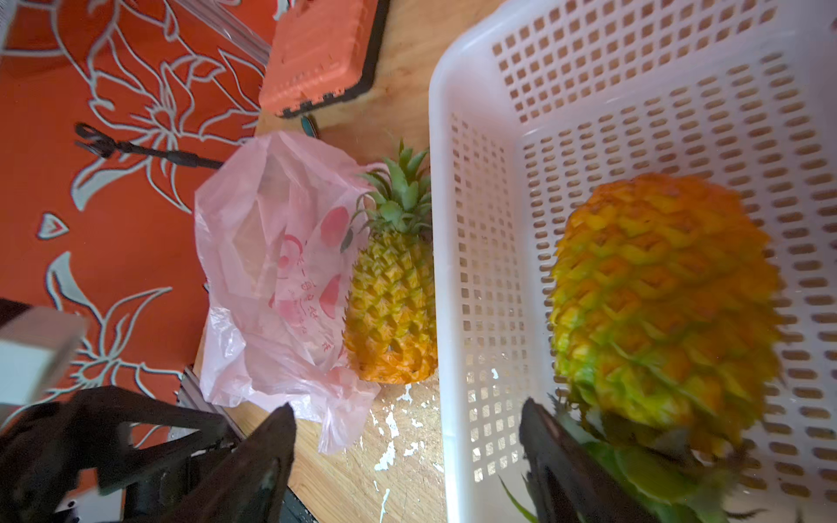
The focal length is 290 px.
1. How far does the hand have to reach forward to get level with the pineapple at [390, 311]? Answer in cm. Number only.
14.0
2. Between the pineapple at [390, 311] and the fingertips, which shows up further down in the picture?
The fingertips.
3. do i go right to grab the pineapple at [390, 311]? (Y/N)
N.
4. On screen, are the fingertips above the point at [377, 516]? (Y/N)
Y.
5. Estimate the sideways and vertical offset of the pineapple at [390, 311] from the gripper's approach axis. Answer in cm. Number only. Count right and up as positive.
[-1.8, -6.3]
